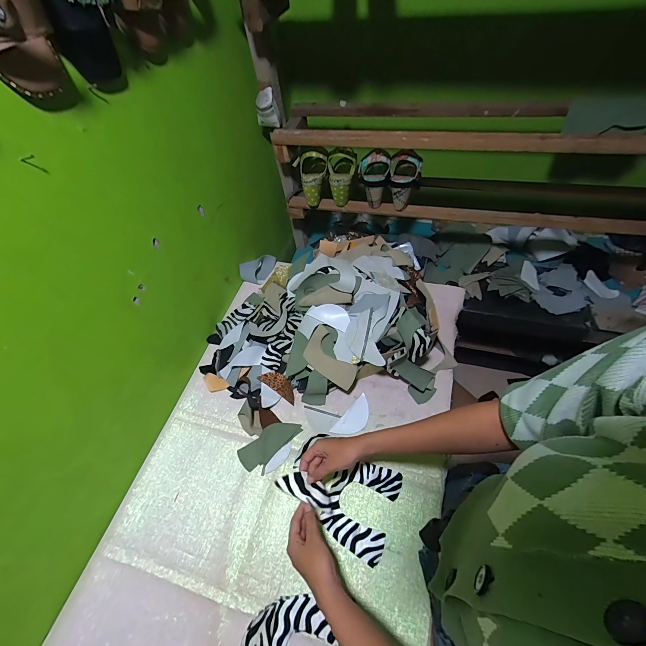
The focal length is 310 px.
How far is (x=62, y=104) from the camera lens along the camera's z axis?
15.63 inches

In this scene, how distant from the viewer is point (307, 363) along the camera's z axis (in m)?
0.687

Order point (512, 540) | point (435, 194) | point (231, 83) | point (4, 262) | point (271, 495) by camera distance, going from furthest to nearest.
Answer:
point (435, 194) → point (231, 83) → point (271, 495) → point (4, 262) → point (512, 540)

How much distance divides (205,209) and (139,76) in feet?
0.832

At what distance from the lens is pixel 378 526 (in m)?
0.561

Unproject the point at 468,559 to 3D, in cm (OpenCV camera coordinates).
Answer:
(13.7, 22.2, 28.9)

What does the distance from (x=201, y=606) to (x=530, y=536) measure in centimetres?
56.1

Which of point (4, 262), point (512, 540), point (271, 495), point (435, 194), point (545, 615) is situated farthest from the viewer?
point (435, 194)

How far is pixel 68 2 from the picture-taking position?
1.179ft

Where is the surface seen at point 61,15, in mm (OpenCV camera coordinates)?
(-307, -360, 361)

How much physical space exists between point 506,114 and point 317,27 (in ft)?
2.001

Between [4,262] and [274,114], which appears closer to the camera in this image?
[4,262]

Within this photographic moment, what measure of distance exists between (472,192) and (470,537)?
1008mm

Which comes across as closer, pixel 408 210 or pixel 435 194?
pixel 408 210

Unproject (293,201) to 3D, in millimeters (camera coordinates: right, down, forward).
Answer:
(-94, -385, 977)

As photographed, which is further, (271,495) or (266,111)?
(266,111)

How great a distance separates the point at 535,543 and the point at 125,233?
658 mm

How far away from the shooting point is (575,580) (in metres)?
0.189

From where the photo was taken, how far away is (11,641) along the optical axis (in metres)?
0.481

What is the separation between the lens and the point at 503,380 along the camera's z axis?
147.6 cm

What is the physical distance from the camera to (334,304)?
688mm

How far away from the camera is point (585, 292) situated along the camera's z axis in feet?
3.094

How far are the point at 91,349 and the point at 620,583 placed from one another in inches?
25.38
